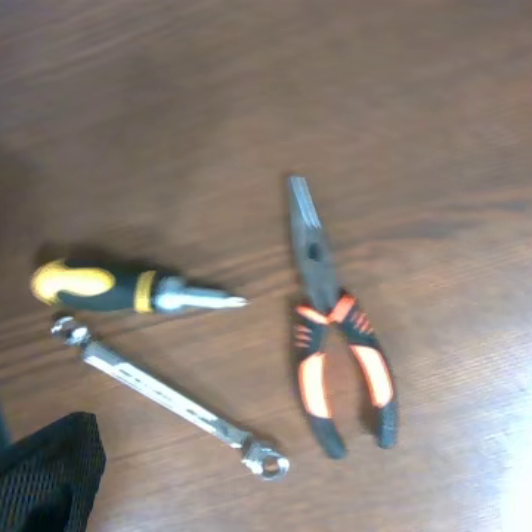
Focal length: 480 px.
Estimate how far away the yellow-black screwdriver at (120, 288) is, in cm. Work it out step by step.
Real size ≈ 12.3 cm
Opposite edges: (31, 279), (246, 301)
Apparent size = √((246 - 31)² + (301 - 279)²) = 216 px
Depth = focal length · real size / apparent size = 480 · 12.3 / 216 = 27.3 cm
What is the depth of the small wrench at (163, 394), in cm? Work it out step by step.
Real size ≈ 17.1 cm
Opposite edges: (55, 322), (284, 474)
Apparent size = √((284 - 55)² + (474 - 322)²) = 275 px
Depth = focal length · real size / apparent size = 480 · 17.1 / 275 = 29.8 cm
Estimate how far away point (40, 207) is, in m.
0.301
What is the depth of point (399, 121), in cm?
29.0
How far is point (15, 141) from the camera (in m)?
0.302
